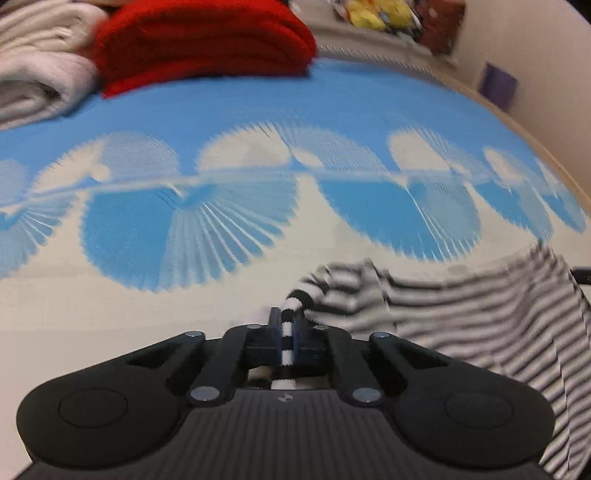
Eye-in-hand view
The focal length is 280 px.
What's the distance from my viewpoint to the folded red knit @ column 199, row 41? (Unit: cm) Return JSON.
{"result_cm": 49.0}
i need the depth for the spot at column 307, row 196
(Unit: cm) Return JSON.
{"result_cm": 33.0}
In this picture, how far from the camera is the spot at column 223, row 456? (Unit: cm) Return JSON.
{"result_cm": 4.0}
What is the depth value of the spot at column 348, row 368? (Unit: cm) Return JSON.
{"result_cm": 7.3}
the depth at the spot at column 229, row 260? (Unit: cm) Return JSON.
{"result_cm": 25.6}
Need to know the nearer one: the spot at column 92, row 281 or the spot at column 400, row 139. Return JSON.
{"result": "spot at column 92, row 281"}
